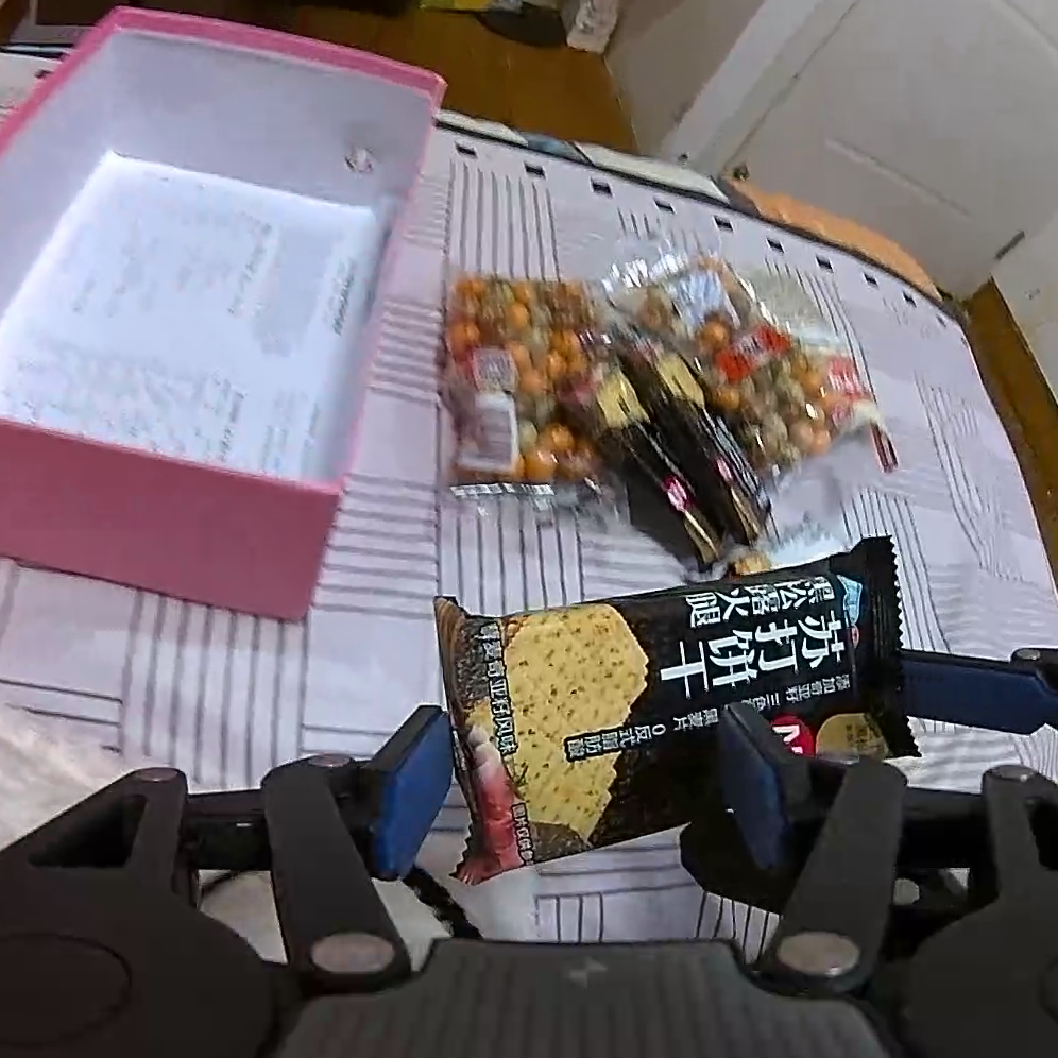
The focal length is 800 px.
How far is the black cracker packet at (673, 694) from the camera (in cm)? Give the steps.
Physical size ≈ 4.6 cm
Endpoints: (659, 591), (691, 818)
Apparent size = √((691 − 659)² + (818 − 591)²) = 229 px
Depth = focal length × physical size ÷ apparent size = 800 × 4.6 ÷ 229 = 16.1 cm
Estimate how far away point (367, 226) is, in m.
0.444
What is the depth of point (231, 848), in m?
0.087
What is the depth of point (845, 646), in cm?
16.9
